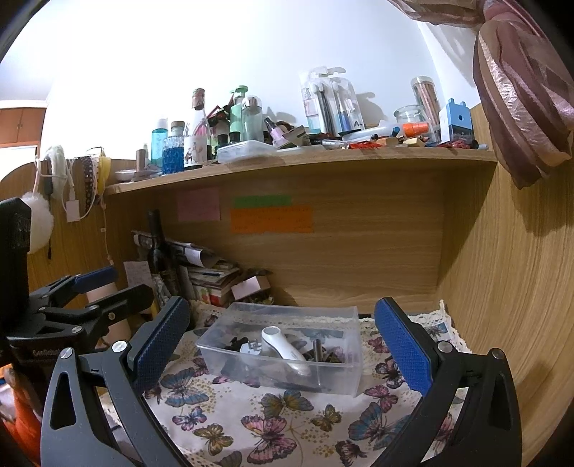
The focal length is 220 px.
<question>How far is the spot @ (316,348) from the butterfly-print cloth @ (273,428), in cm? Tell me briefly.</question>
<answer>Approximately 16.6 centimeters.</answer>
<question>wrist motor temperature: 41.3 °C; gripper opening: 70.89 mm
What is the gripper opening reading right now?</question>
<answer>The gripper opening reads 70.89 mm.</answer>
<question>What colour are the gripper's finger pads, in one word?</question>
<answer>Blue</answer>
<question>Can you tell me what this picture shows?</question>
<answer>A gripper with dark pads reaches toward a clear plastic bin of small items on a patterned cloth, beneath a wooden shelf crowded with bottles and supplies.</answer>
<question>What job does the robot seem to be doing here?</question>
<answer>Sorting items in a bin</answer>
